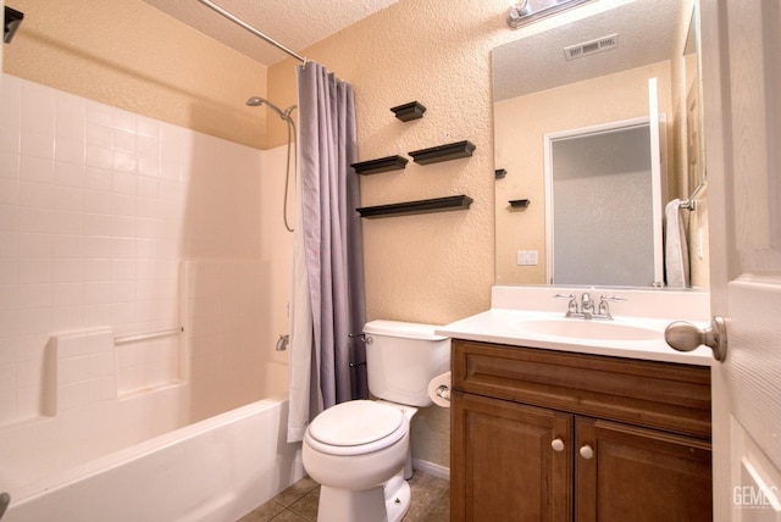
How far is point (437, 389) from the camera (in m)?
1.480
